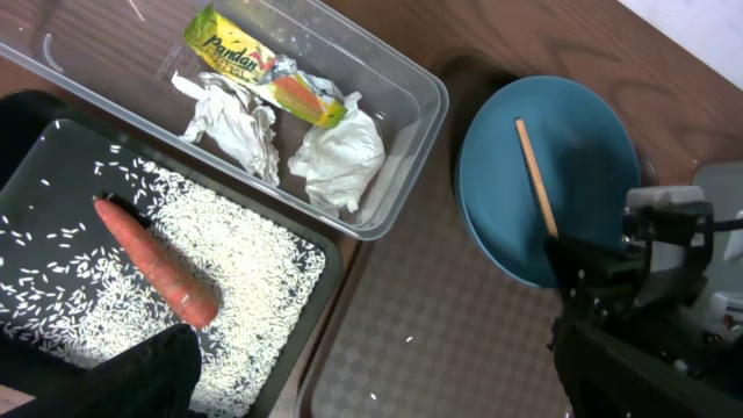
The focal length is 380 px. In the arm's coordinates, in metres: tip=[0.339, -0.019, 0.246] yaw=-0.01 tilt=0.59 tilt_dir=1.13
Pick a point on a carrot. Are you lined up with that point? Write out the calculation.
Carrot: pixel (179, 288)
Where the gripper would land: (296, 265)
Error right in the image ~ -0.092 m
Error up in the image ~ -0.015 m
Image right, in the arm's axes = (cos(yaw), sin(yaw)) = (cos(-0.01), sin(-0.01)) = (1.000, -0.010)
Image up, in the arm's axes = (-sin(yaw), cos(yaw)) = (0.010, 1.000)
Move = error right * image right + error up * image up = -0.092 * (1.000, -0.010) + (-0.015) * (0.010, 1.000) = (-0.092, -0.014) m
New position = tip + move = (0.339, -0.019) + (-0.092, -0.014) = (0.247, -0.033) m
Length of the move = sqrt((-0.092)**2 + (-0.014)**2) = 0.093 m
Lined up (within 0.02 m)? 0.093 >= 0.02, so no
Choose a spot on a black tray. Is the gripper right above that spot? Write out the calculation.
Black tray: pixel (35, 112)
Where the gripper would land: (296, 265)
Error right in the image ~ -0.196 m
Error up in the image ~ 0.116 m
Image right, in the arm's axes = (cos(yaw), sin(yaw)) = (cos(-0.01), sin(-0.01)) = (1.000, -0.010)
Image up, in the arm's axes = (-sin(yaw), cos(yaw)) = (0.010, 1.000)
Move = error right * image right + error up * image up = -0.196 * (1.000, -0.010) + 0.116 * (0.010, 1.000) = (-0.195, 0.118) m
New position = tip + move = (0.339, -0.019) + (-0.195, 0.118) = (0.144, 0.099) m
Length of the move = sqrt((-0.195)**2 + 0.118**2) = 0.228 m
Lined up (within 0.02 m)? 0.228 >= 0.02, so no
